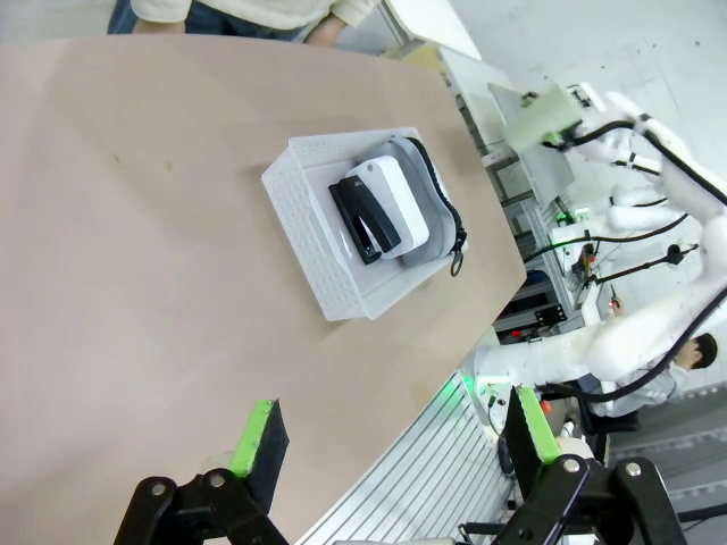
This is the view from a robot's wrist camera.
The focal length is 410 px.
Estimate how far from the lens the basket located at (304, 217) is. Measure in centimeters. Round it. ~45 centimeters
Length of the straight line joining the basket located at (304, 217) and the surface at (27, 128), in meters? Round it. ~0.31 meters
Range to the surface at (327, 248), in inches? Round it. ~17 inches
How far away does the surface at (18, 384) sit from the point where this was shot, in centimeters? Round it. ~23 centimeters
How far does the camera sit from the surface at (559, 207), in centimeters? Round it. ~196 centimeters
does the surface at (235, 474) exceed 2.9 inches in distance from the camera yes
